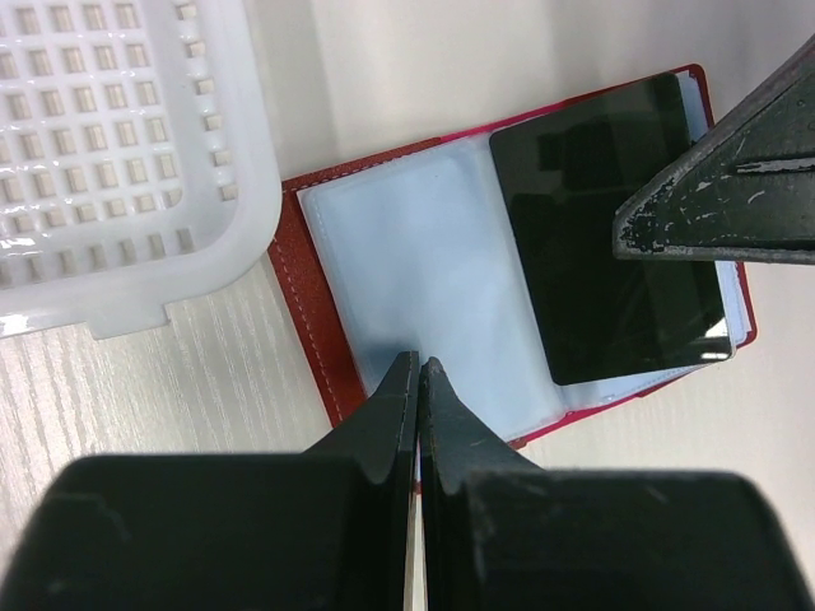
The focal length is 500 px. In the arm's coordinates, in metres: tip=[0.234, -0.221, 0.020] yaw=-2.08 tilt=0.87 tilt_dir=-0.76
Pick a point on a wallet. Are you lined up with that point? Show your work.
Wallet: at (428, 247)
Where the gripper would land, going straight down: (411, 366)
Error right in the picture ≈ 0.005 m
Error up in the picture ≈ 0.037 m
Picture right, in the arm's axes = (cos(yaw), sin(yaw)) = (cos(-2.08), sin(-2.08)) = (-0.487, -0.873)
Picture up, in the arm's axes = (-sin(yaw), cos(yaw)) = (0.873, -0.487)
Move = error right * picture right + error up * picture up = 0.005 * (-0.487, -0.873) + 0.037 * (0.873, -0.487) = (0.030, -0.022) m
Target = tip + move = (0.234, -0.221) + (0.030, -0.022) = (0.264, -0.243) m
Length of the move = sqrt(0.030^2 + (-0.022)^2) = 0.037 m
Lined up (within 0.02 m)? 0.037 >= 0.02, so no
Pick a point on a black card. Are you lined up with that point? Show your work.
Black card: at (613, 317)
Where the gripper would land, going straight down: (411, 366)
Error right in the picture ≈ 0.064 m
Error up in the picture ≈ 0.015 m
Picture right, in the arm's axes = (cos(yaw), sin(yaw)) = (cos(-2.08), sin(-2.08)) = (-0.487, -0.873)
Picture up, in the arm's axes = (-sin(yaw), cos(yaw)) = (0.873, -0.487)
Move = error right * picture right + error up * picture up = 0.064 * (-0.487, -0.873) + 0.015 * (0.873, -0.487) = (-0.018, -0.063) m
Target = tip + move = (0.234, -0.221) + (-0.018, -0.063) = (0.216, -0.284) m
Length of the move = sqrt((-0.018)^2 + (-0.063)^2) = 0.066 m
Lined up (within 0.02 m)? 0.066 >= 0.02, so no
